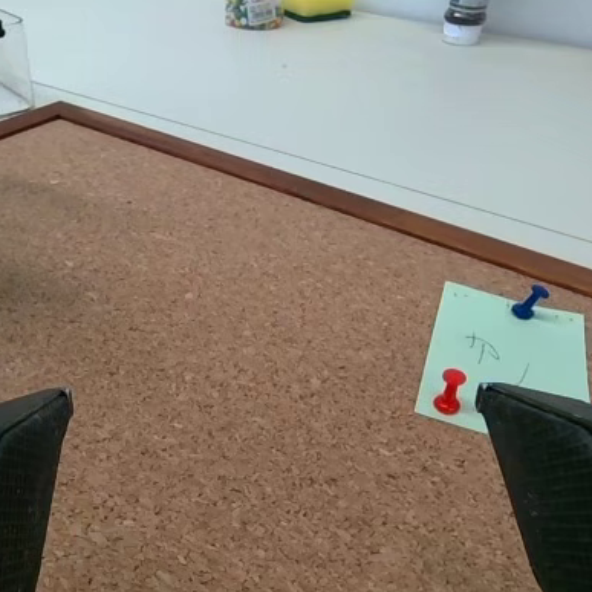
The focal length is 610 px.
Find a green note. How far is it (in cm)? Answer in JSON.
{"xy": [479, 340], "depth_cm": 20.8}
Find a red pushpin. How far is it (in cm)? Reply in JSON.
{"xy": [445, 404], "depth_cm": 18.2}
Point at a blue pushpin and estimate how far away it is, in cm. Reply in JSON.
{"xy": [523, 312], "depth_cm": 21.8}
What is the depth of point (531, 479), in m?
0.086
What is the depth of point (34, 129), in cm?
34.9
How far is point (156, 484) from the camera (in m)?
0.158
